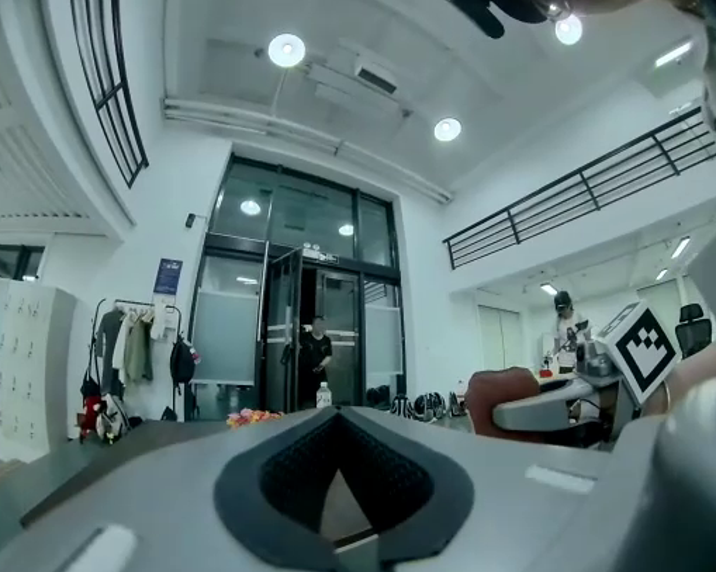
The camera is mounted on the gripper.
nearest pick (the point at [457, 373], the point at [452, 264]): point at [457, 373]
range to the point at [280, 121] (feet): 9.6
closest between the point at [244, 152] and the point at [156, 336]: point at [156, 336]
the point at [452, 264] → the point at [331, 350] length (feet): 11.2
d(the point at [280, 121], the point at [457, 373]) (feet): 18.9
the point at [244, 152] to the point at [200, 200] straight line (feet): 4.7
